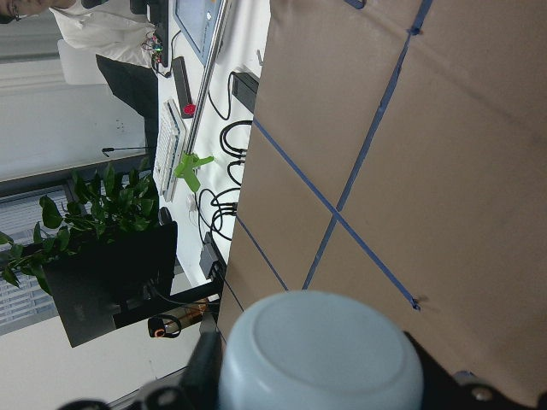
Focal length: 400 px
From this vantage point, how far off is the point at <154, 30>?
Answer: About 118.8 centimeters
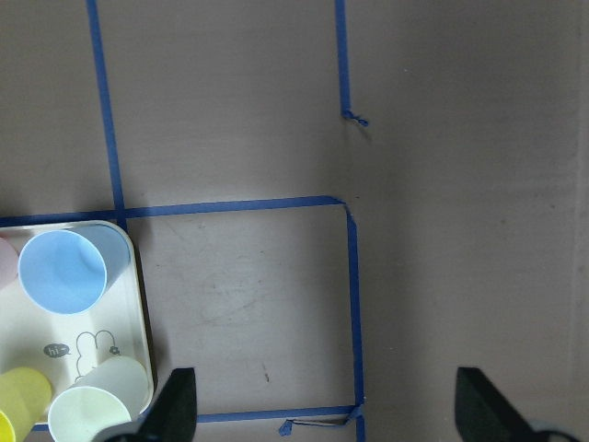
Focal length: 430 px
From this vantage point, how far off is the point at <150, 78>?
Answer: About 42.3 centimeters
